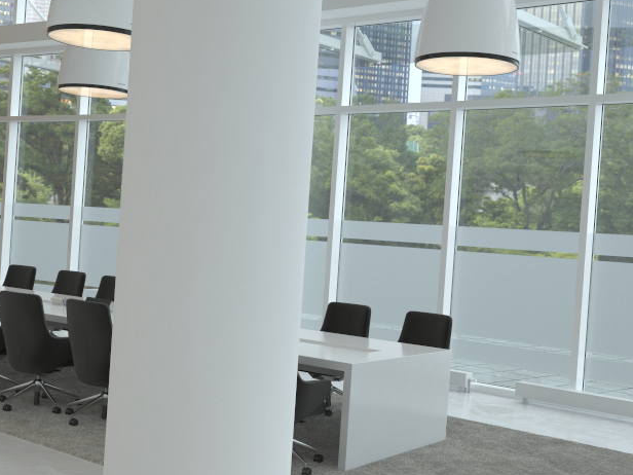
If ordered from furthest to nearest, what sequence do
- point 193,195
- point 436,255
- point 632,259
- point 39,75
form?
point 39,75
point 436,255
point 632,259
point 193,195

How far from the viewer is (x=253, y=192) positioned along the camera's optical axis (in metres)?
2.91

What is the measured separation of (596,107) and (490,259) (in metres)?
1.98

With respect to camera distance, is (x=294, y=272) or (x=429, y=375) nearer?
(x=294, y=272)

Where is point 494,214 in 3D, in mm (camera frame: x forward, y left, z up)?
(10167, -1968, 255)

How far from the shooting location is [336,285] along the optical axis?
37.3ft

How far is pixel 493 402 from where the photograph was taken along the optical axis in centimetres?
941

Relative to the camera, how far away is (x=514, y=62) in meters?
7.49

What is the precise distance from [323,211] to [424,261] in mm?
1596

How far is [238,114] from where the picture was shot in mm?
2887

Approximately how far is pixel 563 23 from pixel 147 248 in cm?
788

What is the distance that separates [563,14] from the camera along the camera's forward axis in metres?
9.77

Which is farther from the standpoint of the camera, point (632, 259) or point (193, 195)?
point (632, 259)

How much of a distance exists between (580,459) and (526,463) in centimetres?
54

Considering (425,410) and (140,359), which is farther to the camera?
(425,410)

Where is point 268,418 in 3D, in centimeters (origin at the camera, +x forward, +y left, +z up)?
(299, 16, -60)

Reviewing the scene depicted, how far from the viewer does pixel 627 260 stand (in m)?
9.25

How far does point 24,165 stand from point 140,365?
41.5ft

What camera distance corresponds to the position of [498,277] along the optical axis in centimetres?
1010

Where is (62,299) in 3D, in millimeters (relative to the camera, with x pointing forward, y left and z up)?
(8793, 2481, -607)

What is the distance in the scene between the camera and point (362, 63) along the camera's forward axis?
1130 cm

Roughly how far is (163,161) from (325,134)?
345 inches

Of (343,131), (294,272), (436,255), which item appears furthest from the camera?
(343,131)
